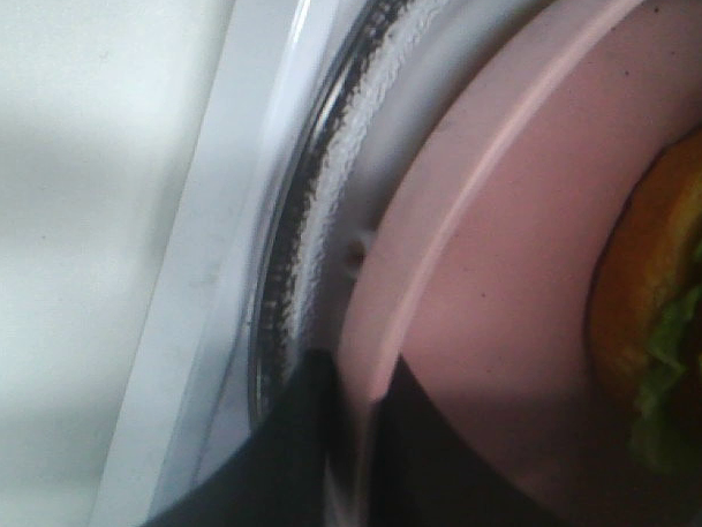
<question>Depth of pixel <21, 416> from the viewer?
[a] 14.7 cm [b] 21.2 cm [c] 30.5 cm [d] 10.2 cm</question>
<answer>a</answer>
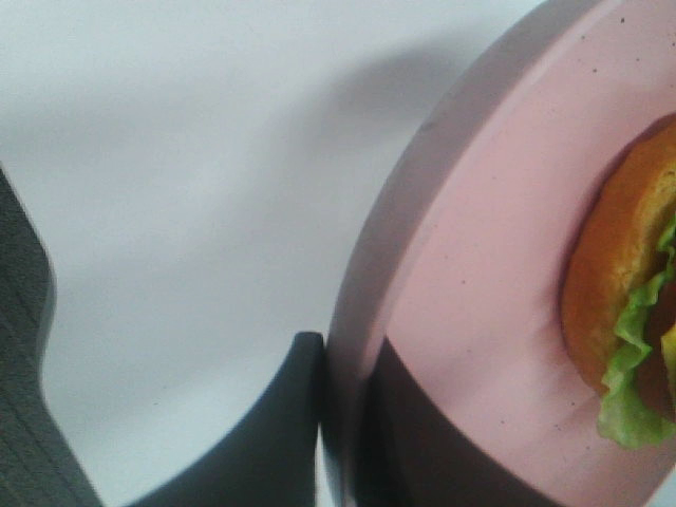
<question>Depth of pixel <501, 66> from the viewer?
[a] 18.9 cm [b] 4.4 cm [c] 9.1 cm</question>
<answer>c</answer>
